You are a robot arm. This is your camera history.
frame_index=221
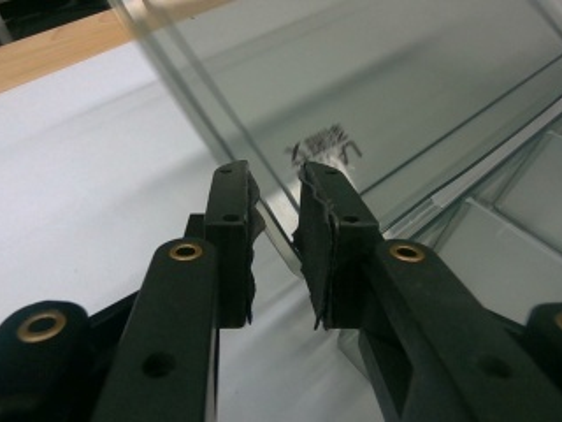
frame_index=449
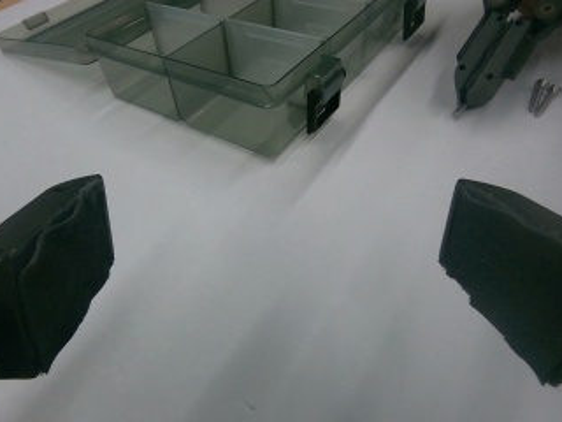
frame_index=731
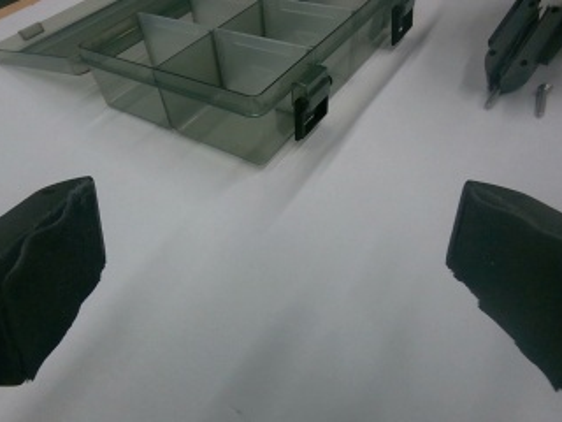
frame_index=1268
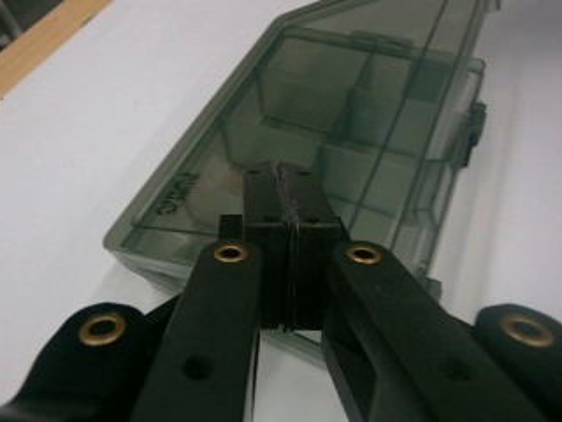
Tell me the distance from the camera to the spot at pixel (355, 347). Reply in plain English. Relative to the camera, the spot at pixel (355, 347) sits at a depth of 76mm.
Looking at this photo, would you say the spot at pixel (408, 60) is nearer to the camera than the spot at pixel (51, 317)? no
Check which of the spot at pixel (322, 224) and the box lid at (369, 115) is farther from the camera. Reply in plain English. Of the spot at pixel (322, 224) and the box lid at (369, 115), the more remote from the camera is the box lid at (369, 115).
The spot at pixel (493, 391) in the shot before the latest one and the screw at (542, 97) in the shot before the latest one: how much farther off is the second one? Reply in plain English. Compared with the spot at pixel (493, 391) in the shot before the latest one, the screw at (542, 97) in the shot before the latest one is farther from the lens by 97mm.
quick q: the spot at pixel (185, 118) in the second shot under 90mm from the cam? no
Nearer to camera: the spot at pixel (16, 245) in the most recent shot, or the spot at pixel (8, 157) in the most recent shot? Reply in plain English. Between the spot at pixel (16, 245) in the most recent shot and the spot at pixel (8, 157) in the most recent shot, the one that comes first in depth is the spot at pixel (16, 245) in the most recent shot.
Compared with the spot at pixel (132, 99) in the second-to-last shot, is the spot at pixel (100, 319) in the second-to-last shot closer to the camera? yes
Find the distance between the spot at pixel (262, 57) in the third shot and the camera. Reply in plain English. From the look of it, the spot at pixel (262, 57) in the third shot is 206mm from the camera.
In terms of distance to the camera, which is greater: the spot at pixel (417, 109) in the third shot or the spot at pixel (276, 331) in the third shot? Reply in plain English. When the spot at pixel (417, 109) in the third shot and the spot at pixel (276, 331) in the third shot are compared by camera distance, the farther is the spot at pixel (417, 109) in the third shot.
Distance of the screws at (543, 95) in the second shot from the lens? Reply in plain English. From where the picture was taken, the screws at (543, 95) in the second shot is about 218mm away.
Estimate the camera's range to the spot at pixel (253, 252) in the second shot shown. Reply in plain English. From the lens, the spot at pixel (253, 252) in the second shot shown is about 157mm away.
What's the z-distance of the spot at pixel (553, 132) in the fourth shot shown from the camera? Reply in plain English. From the look of it, the spot at pixel (553, 132) in the fourth shot shown is 258mm from the camera.
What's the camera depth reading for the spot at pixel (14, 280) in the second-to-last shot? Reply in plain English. The spot at pixel (14, 280) in the second-to-last shot is at a depth of 61mm.
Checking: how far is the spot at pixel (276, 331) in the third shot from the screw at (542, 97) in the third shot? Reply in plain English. The distance from the spot at pixel (276, 331) in the third shot to the screw at (542, 97) in the third shot is 198mm.
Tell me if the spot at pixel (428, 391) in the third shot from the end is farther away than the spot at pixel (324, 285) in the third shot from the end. no
